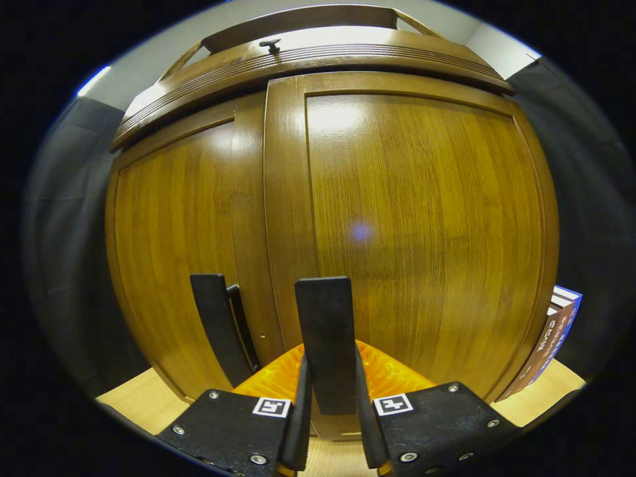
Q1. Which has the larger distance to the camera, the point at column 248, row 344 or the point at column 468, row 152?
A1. Probably the point at column 248, row 344.

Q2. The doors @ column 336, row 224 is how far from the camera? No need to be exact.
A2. Roughly 6 inches from the viewpoint.

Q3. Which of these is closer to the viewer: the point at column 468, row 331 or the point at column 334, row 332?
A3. The point at column 334, row 332 is the nearer one.

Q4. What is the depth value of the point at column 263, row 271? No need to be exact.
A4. About 6 inches from the camera.

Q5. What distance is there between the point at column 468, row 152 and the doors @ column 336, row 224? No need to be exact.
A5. They're about 5 inches apart.

